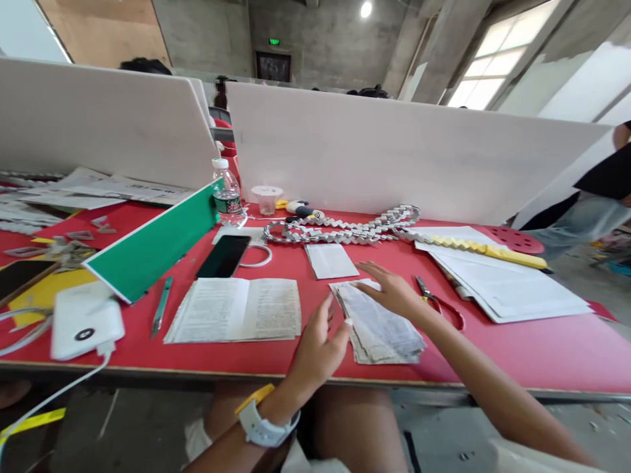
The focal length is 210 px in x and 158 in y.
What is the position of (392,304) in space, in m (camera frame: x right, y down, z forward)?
(0.116, 0.136, 0.311)

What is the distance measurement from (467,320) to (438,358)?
129mm

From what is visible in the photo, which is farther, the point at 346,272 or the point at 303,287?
the point at 346,272

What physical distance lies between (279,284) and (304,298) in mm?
62

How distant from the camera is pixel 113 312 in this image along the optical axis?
31.4 centimetres

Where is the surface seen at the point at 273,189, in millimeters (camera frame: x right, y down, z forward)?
(-125, -183, 602)

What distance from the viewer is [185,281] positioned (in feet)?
1.31

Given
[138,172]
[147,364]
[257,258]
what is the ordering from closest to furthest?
[147,364] < [257,258] < [138,172]

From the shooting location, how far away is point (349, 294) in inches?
15.85

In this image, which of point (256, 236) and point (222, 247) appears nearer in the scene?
point (256, 236)

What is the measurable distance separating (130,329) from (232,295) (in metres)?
0.16

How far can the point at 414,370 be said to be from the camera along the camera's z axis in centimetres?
30.8

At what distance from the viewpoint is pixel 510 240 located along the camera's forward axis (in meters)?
1.17

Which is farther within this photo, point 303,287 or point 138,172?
point 138,172

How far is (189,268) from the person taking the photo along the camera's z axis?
431mm

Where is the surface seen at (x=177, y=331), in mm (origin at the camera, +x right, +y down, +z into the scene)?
(-214, 196, 314)

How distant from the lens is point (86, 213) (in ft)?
1.69

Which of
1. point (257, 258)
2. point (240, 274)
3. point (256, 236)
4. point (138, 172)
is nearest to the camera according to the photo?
point (240, 274)

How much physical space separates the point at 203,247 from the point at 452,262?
2.011ft

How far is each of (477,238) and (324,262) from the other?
0.51 metres

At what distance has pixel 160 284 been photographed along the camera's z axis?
1.274ft

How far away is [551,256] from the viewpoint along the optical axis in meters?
1.58

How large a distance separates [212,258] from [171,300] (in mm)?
272
